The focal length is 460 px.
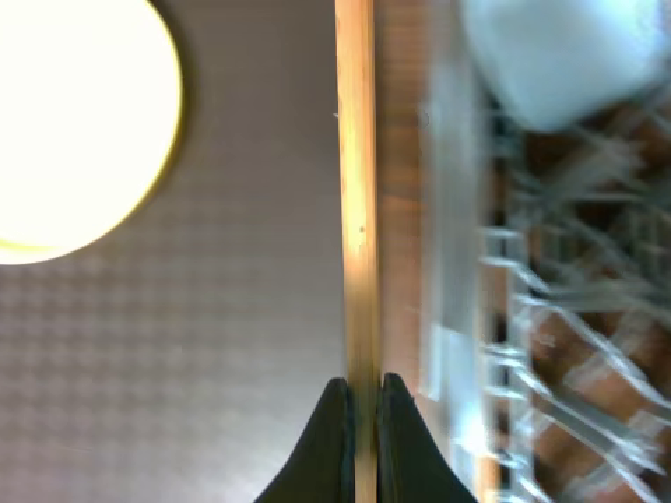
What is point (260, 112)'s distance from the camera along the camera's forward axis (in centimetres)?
27.6

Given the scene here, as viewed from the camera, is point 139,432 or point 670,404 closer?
point 670,404

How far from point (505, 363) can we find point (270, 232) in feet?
0.48

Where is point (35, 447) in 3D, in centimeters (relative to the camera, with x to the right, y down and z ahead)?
(-17.3, 11.4, 26.9)

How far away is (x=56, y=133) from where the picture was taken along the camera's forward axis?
29.1 cm

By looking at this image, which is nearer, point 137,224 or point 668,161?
point 668,161

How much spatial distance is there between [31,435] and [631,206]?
36.1cm

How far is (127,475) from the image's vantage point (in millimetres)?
260

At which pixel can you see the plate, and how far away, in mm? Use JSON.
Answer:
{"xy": [31, 126], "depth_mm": 294}

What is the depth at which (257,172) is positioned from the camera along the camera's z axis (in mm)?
272

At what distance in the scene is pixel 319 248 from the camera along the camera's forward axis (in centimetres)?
26.2

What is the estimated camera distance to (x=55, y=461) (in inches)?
10.50

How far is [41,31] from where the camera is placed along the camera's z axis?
29.4 cm

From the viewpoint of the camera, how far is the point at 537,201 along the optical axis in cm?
23.8

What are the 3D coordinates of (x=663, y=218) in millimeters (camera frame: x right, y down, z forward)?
(173, -17, 229)

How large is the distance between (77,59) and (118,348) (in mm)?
185

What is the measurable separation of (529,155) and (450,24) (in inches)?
3.86

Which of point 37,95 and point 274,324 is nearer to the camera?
point 274,324
